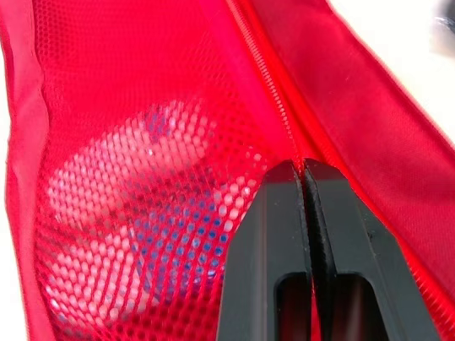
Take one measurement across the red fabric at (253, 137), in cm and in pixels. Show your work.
True size ≈ 18.8 cm
Edges: (11, 138), (442, 137)
Size in the image = √((442 - 11)² + (138 - 137)²) = 431 px
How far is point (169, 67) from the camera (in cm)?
13.1
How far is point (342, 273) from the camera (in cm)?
5.7
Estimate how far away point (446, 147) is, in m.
0.128
